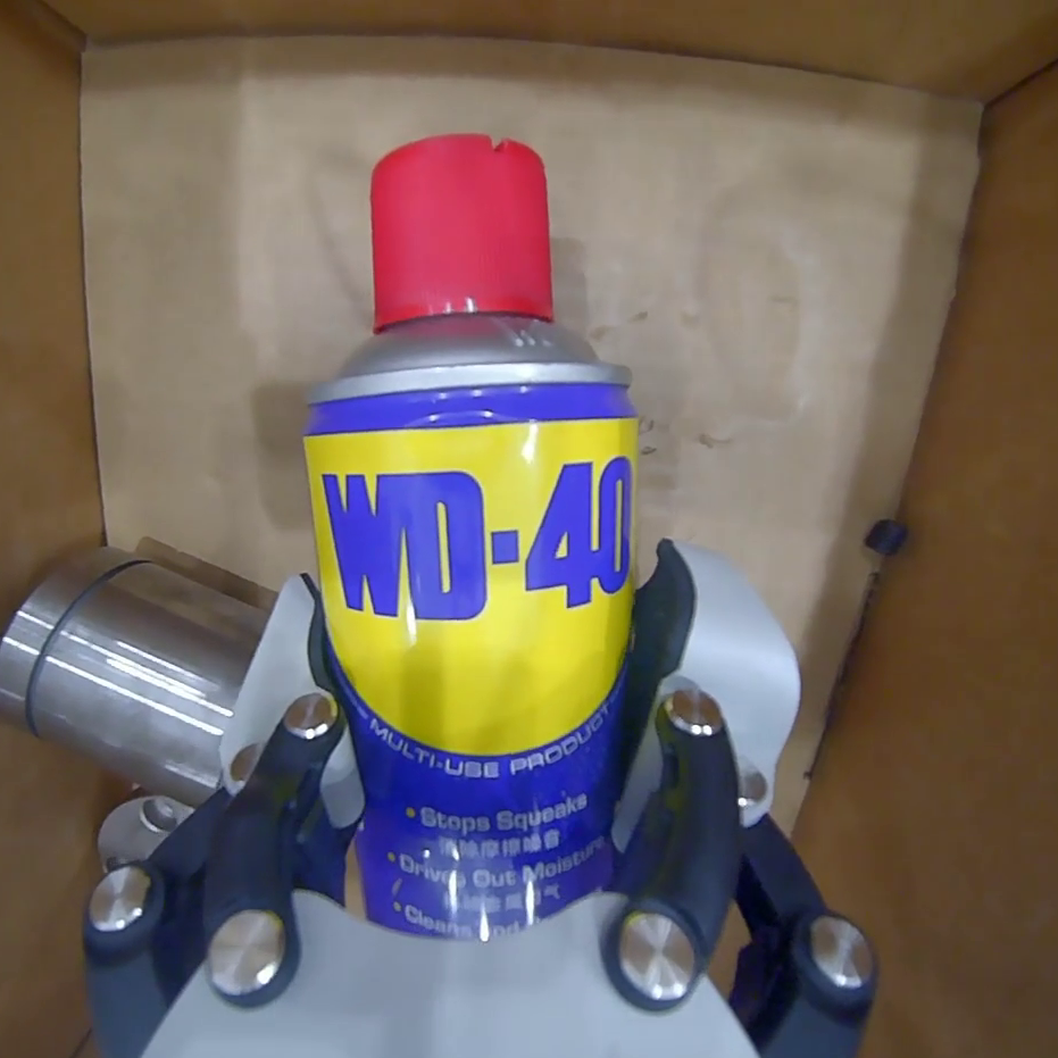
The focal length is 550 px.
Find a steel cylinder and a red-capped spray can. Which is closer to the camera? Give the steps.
Steel cylinder: pixel (117, 668), depth ≈ 12.4 cm
Red-capped spray can: pixel (472, 500), depth ≈ 7.9 cm
Comparison: 7.9 < 12.4
Closer to the camera: red-capped spray can
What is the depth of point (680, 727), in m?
0.08
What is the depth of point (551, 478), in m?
0.08
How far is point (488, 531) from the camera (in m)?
0.08
